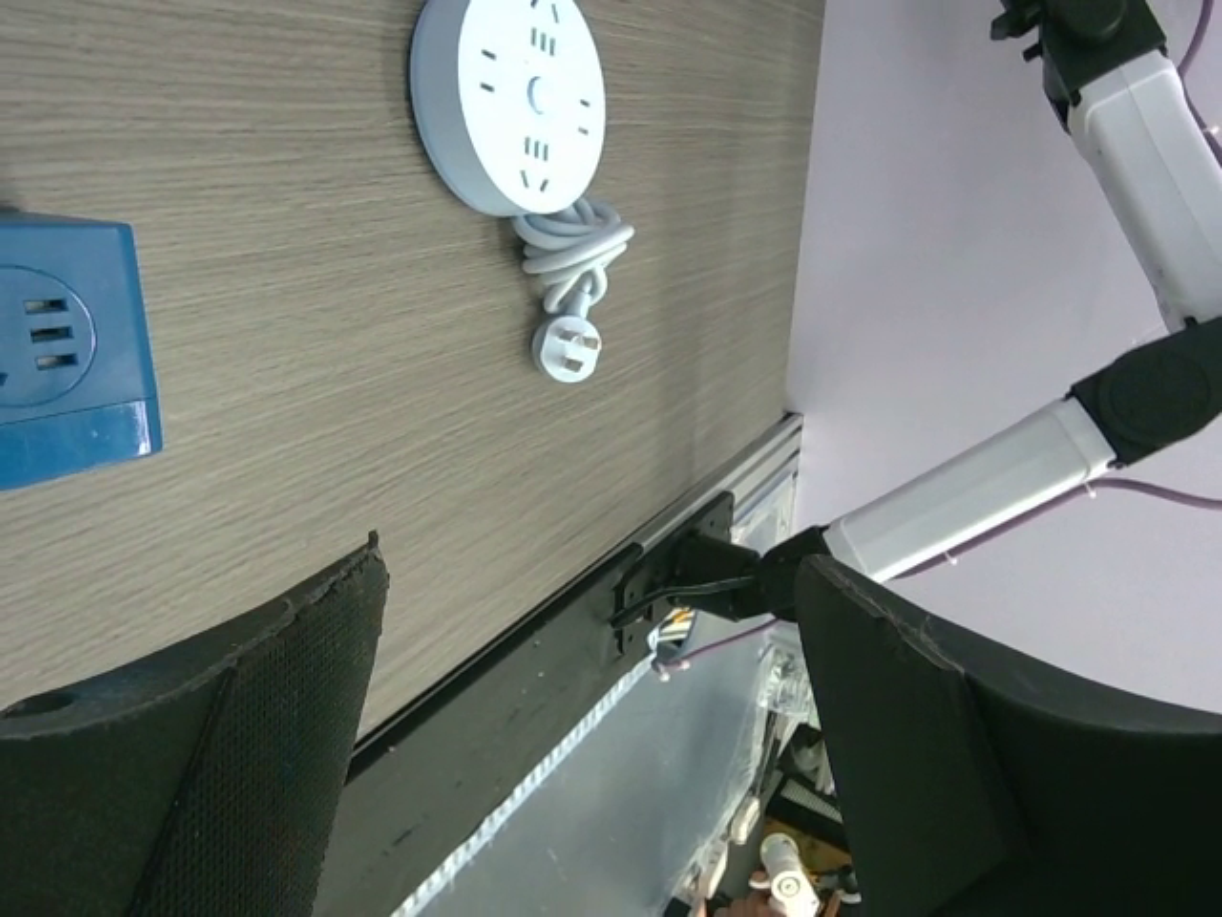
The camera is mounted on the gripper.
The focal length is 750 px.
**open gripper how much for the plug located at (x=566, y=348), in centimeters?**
Around 3.6 cm across.

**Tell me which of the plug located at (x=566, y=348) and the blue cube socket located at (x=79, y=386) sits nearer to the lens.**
Pretty sure it's the blue cube socket.

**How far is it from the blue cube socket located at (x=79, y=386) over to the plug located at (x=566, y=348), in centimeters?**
Somewhere around 25.6 cm.

